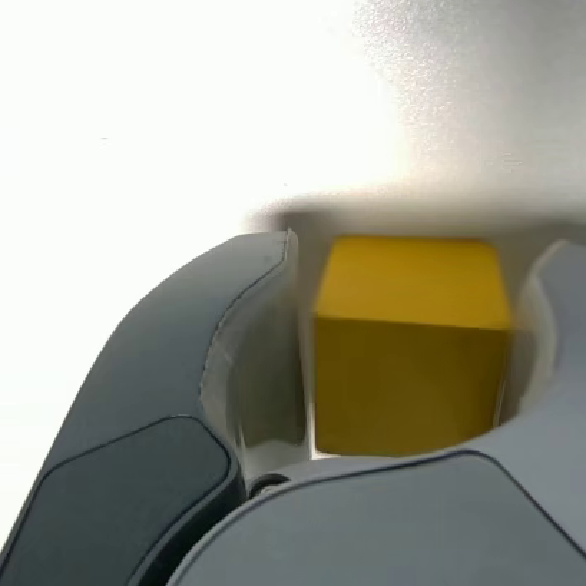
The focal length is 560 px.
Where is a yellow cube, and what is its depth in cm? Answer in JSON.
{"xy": [411, 310], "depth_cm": 11.4}
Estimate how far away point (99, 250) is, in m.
0.17
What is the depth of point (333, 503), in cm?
5.8
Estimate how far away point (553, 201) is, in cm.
13.4
